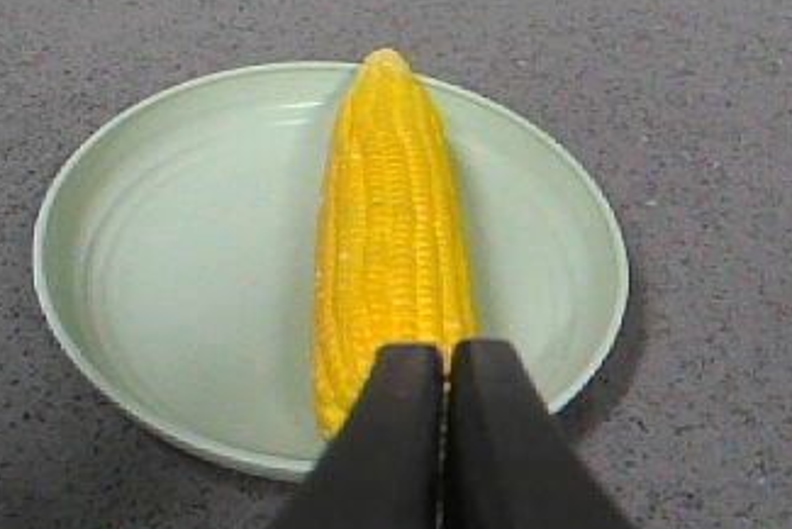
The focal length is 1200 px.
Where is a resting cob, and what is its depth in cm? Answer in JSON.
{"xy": [393, 279], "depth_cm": 35.7}
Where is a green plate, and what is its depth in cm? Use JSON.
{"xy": [176, 223], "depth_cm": 40.8}
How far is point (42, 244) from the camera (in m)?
0.366
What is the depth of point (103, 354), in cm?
35.5
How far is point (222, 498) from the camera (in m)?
0.328
